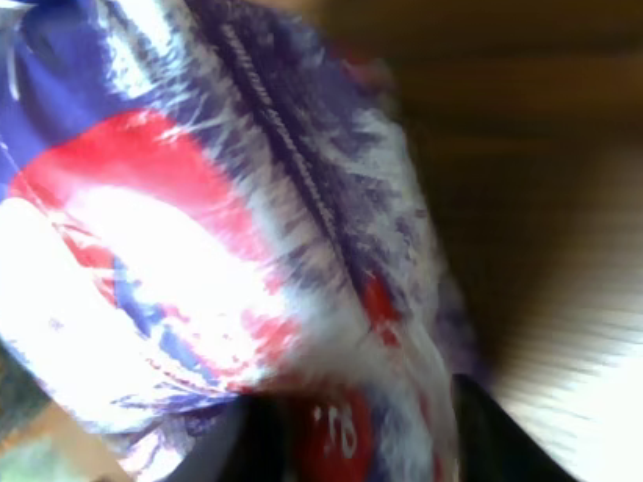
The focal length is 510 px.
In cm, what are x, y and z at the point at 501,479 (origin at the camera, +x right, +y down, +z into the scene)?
(2.3, 3.0, 6.2)

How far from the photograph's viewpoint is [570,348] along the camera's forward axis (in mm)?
131

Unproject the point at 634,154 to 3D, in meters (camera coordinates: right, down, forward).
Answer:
(0.069, -0.019, 0.107)

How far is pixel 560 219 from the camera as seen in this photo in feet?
0.406

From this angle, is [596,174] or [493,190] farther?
[493,190]

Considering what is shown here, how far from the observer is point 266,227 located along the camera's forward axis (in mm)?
80

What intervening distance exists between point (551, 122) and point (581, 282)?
40 mm

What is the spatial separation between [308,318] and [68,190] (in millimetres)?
44

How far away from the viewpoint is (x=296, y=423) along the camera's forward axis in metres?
0.084

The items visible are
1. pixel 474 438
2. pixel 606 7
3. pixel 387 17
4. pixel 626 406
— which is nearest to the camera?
pixel 474 438

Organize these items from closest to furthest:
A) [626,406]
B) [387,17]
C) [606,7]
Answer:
[606,7], [626,406], [387,17]

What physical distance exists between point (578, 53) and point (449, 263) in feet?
0.221

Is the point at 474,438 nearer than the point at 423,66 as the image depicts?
Yes

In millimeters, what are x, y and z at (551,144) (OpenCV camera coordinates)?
(56, -23, 120)

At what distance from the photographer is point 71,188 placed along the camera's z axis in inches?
3.31

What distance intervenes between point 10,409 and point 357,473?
0.571 meters

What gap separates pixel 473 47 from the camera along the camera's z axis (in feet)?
0.420

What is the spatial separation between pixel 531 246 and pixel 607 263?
1.9 centimetres

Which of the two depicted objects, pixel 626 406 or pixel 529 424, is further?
pixel 529 424

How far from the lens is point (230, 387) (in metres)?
0.086

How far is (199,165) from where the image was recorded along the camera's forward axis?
3.16 inches

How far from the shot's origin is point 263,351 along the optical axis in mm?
83

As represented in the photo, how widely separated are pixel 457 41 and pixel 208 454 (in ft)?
0.373
